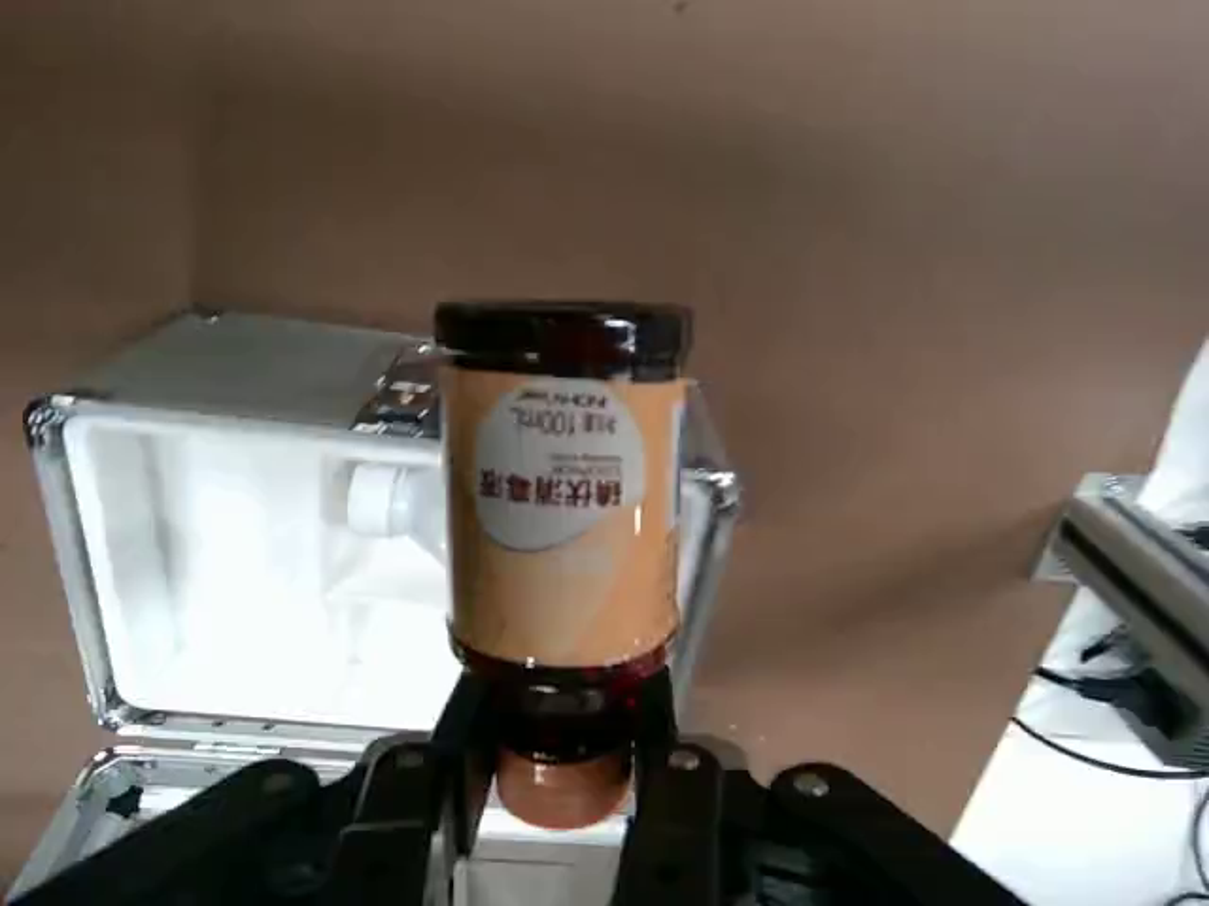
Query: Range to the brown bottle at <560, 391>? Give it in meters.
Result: 0.108 m
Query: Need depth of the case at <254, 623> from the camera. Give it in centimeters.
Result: 32.1 cm
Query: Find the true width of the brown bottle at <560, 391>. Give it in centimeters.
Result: 3.8 cm
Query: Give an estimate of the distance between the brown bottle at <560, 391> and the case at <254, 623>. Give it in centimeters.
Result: 27.3 cm
